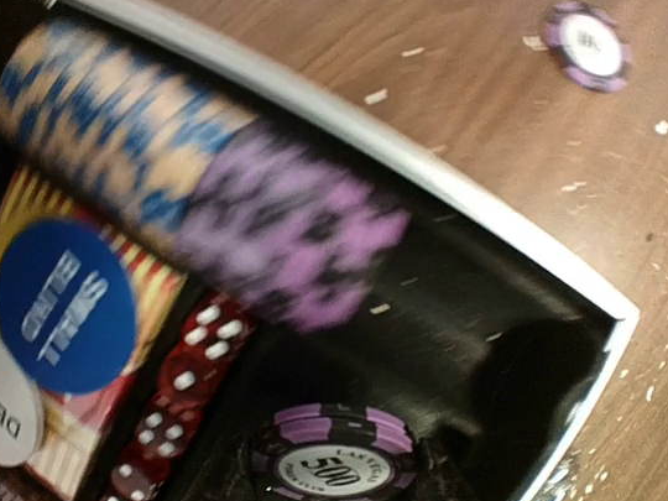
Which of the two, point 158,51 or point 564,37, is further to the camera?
point 564,37

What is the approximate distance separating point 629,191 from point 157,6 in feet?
0.624

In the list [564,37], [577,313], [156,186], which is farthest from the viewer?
[564,37]

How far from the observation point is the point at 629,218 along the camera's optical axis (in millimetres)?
132

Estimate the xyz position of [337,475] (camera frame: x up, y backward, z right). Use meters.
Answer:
(-0.049, -0.082, 0.001)

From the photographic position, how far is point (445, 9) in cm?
12.9

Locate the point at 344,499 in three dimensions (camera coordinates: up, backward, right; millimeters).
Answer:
(-59, -87, 3)

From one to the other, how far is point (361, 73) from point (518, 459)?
0.416ft

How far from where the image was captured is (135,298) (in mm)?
94

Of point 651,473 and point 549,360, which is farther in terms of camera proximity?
point 651,473

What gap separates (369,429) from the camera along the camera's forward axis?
0.077m

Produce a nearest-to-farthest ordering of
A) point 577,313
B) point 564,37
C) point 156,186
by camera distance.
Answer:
1. point 156,186
2. point 577,313
3. point 564,37

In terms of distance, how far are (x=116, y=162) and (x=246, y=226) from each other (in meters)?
0.034

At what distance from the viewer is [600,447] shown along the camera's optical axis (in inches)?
5.27

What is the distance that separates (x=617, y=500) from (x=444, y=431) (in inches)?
4.44

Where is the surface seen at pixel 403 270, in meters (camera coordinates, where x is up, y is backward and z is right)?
(-0.006, -0.123, 0.021)

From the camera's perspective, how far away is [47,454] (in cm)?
10.1

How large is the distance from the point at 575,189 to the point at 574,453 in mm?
103

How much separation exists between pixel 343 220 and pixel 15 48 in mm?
103

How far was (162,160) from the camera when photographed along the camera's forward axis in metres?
0.082

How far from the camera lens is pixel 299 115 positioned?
9.8cm

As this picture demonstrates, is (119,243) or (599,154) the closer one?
(119,243)

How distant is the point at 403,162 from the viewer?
0.318 ft
